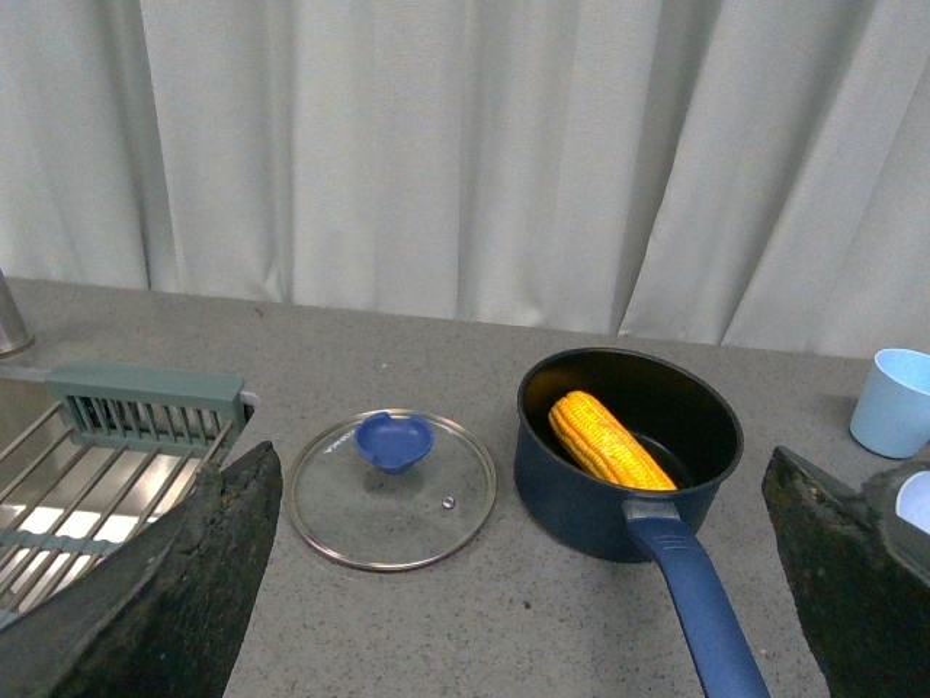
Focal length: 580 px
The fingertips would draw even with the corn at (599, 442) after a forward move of 11 inches.
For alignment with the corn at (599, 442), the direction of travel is right.
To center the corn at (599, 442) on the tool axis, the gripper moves 4 inches to the right and 8 inches down.
